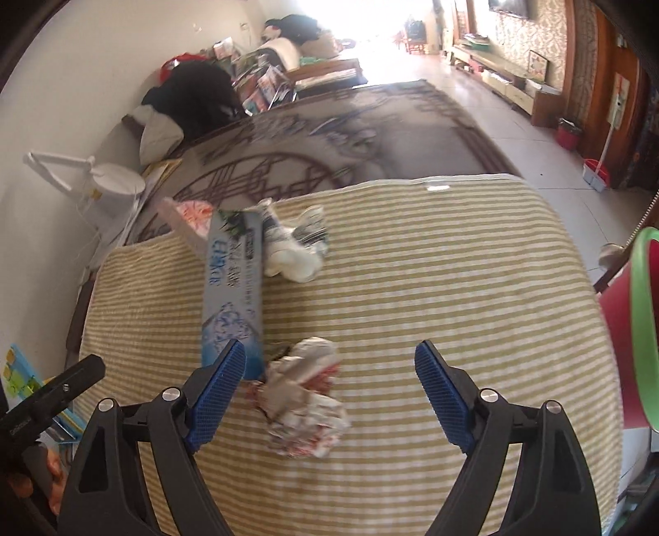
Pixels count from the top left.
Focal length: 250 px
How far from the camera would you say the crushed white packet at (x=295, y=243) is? 202 millimeters
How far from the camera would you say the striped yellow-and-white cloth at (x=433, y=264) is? 213 millimeters
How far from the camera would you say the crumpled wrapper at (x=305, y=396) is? 134 millimeters
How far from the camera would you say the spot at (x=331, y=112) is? 422 millimeters
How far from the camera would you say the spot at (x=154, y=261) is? 327 millimeters
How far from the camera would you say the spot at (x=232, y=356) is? 100 millimeters
